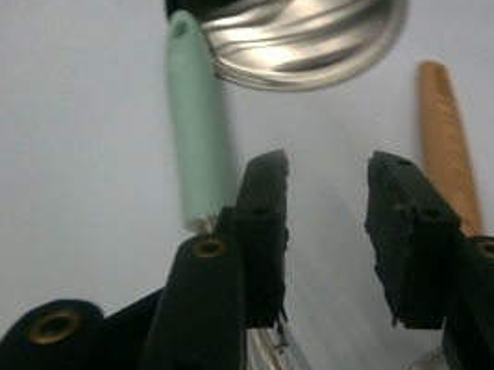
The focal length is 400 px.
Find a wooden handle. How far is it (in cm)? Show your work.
Location: (448, 147)
Edge pixels: (422, 154), (467, 144)
Apparent size = √((467 - 422)² + (154 - 144)²) = 46 px
Actual size ≈ 2.1 cm
Depth = focal length · actual size / apparent size = 400 · 2.1 / 46 = 18.3 cm
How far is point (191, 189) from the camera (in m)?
0.179
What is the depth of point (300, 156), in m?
0.204
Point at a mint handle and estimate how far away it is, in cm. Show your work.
Location: (198, 130)
Edge pixels: (170, 123), (227, 116)
Apparent size = √((227 - 170)² + (123 - 116)²) = 57 px
Actual size ≈ 2.8 cm
Depth = focal length · actual size / apparent size = 400 · 2.8 / 57 = 19.6 cm
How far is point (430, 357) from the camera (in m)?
0.166
